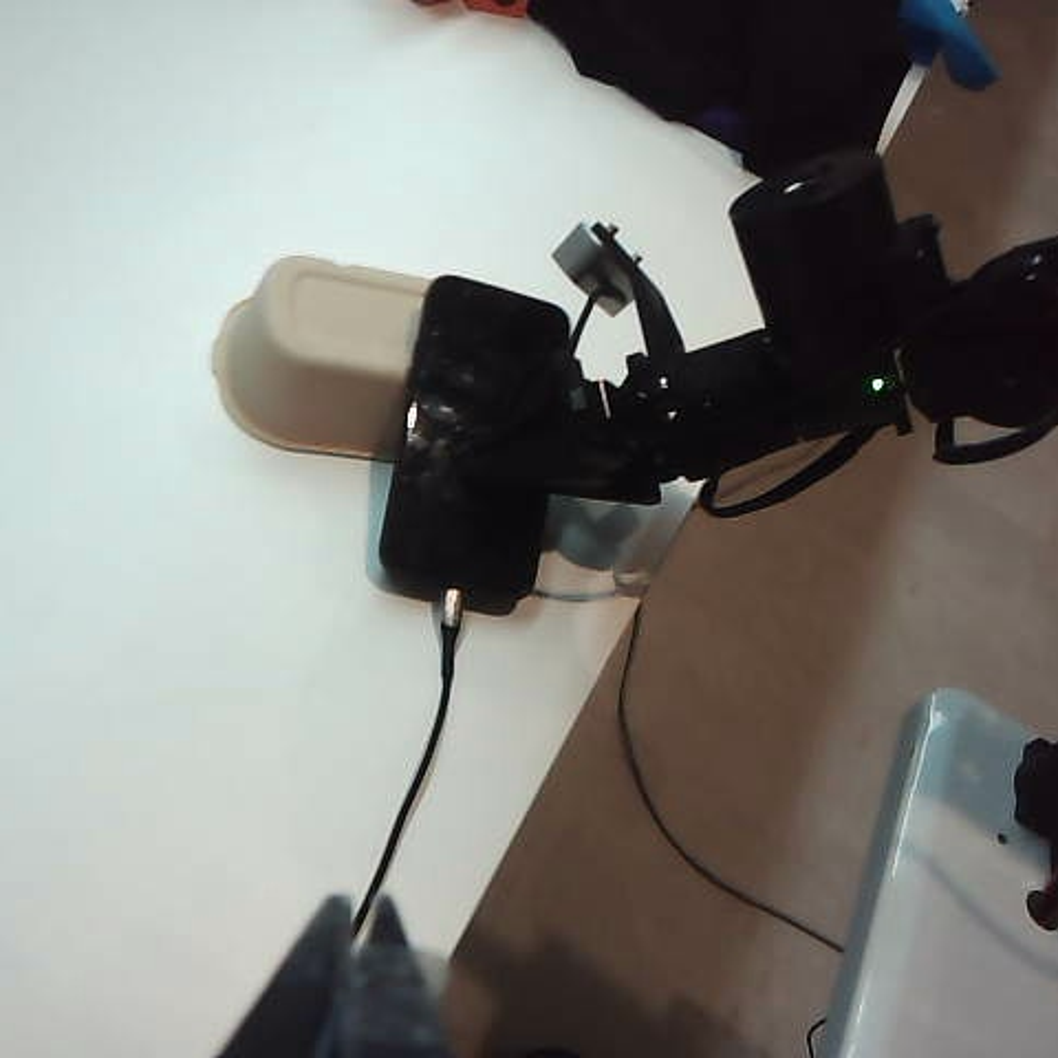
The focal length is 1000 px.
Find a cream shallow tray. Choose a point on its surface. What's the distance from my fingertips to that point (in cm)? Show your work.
Where the fingertips would meet: pixel (359, 932), depth ≈ 9.5 cm
Cream shallow tray: pixel (318, 355), depth ≈ 51.1 cm
Forward = object depth − fingertip depth = 51.1 − 9.5 = 41.6 cm
Right of the fingertips ≈ -6.2 cm
Down from the fingertips ≈ -12.8 cm
Total distance = √(forward² + right² + down²) = √(41.6² + (-6.2)² + (-12.8)²) = 44.0 cm
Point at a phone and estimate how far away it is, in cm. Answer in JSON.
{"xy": [466, 472], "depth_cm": 50.1}
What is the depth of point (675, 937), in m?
1.254
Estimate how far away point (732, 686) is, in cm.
149.5
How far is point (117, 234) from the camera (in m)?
0.583
